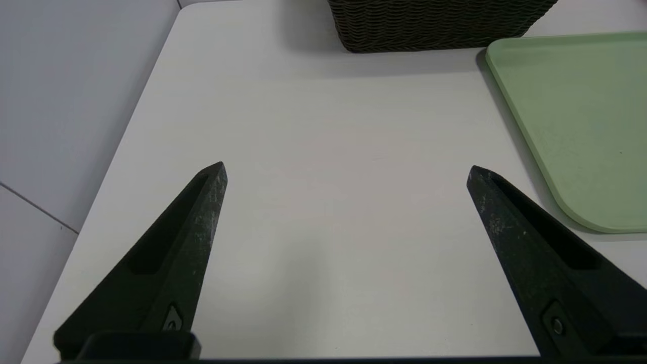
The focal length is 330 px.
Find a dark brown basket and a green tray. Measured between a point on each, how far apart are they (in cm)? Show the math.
Dark brown basket: at (382, 26), depth ≈ 38.1 cm
Green tray: at (571, 79), depth ≈ 37.2 cm
Offset across the image ≈ 22.7 cm
Depth offset = 38.1 - 37.2 = 0.9 cm
Straight-line distance = sqrt(offset across the image^2 + depth offset^2) = sqrt(22.7^2 + 0.9^2) = 22.7 cm
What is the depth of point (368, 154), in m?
0.327
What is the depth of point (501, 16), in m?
0.373
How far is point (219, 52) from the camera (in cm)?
44.3
